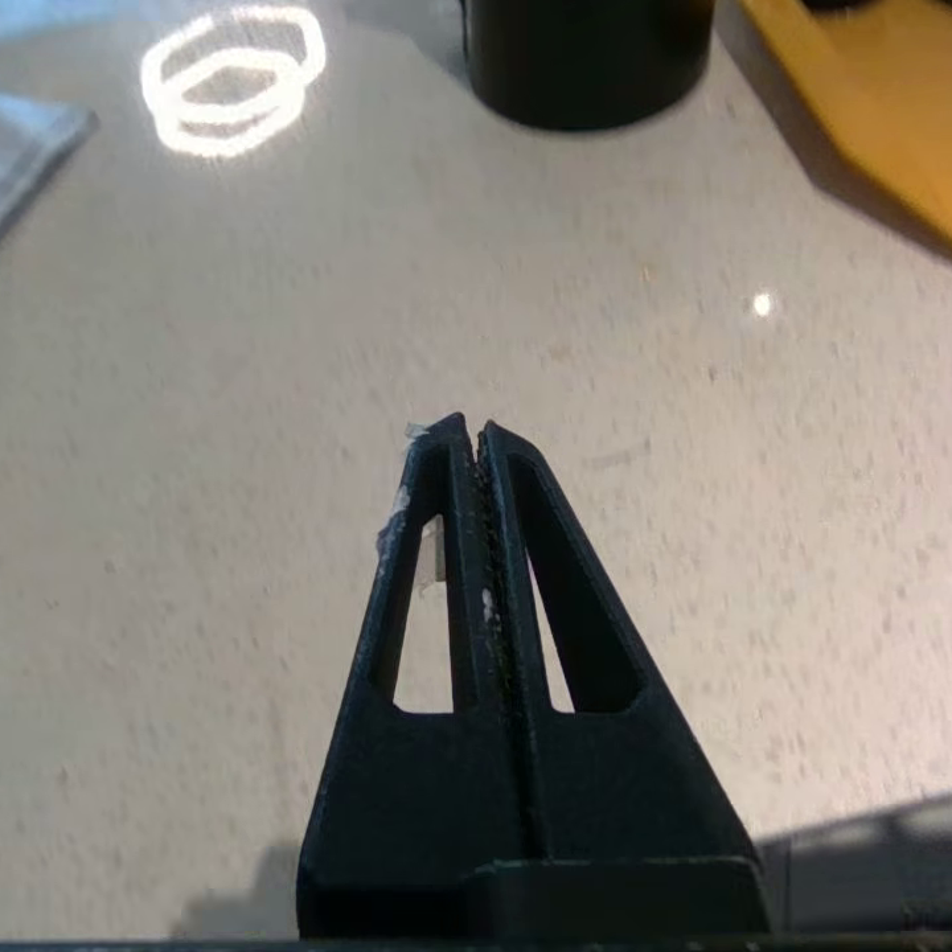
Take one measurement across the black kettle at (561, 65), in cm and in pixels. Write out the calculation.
True size: about 12.3 cm
Edges: (468, 65), (704, 65)
Size in the image = 704 - 468 = 236 px
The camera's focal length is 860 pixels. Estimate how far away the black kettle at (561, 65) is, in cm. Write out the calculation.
Distance = focal length * true size / size in the image = 860 * 12.3 / 236 = 44.8 cm
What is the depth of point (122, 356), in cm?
42.5
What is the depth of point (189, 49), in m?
0.549
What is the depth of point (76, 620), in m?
0.354
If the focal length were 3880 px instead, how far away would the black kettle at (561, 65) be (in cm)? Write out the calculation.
Distance = focal length * true size / size in the image = 3880 * 12.3 / 236 = 202.2 cm
